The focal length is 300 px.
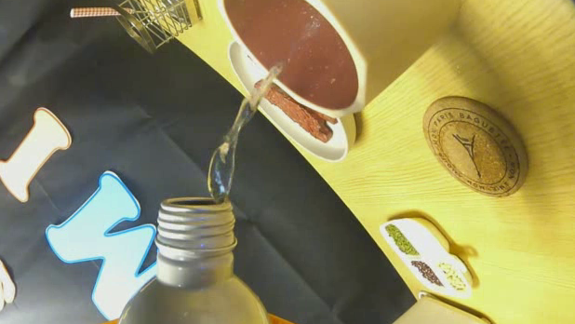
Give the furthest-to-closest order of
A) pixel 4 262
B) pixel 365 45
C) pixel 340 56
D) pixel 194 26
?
1. pixel 4 262
2. pixel 194 26
3. pixel 340 56
4. pixel 365 45

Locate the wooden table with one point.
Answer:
[559,250]

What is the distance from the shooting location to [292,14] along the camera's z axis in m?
0.109

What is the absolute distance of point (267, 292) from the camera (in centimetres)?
56.9

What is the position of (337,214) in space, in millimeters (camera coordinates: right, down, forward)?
(103, 115, 599)

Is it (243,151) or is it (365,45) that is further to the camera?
(243,151)

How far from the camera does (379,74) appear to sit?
8.3 cm

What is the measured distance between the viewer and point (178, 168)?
0.598m

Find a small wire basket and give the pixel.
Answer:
(160, 13)

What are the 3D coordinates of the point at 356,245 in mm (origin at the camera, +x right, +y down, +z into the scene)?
(149, 185, 594)

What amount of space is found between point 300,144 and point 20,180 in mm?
742

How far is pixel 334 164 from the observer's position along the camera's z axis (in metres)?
0.396

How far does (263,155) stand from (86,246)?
0.470 m

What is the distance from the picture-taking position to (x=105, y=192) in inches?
22.99

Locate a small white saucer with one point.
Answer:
[288,120]

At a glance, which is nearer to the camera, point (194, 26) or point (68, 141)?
point (194, 26)

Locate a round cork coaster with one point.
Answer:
(474, 146)

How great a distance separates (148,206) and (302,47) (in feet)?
1.876

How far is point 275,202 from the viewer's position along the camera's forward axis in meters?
0.596

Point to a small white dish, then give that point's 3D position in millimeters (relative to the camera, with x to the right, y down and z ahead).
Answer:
(426, 257), at (173, 117, 320)

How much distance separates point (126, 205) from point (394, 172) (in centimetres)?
54.6

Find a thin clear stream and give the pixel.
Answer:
[226,149]

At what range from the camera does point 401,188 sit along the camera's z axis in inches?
11.47
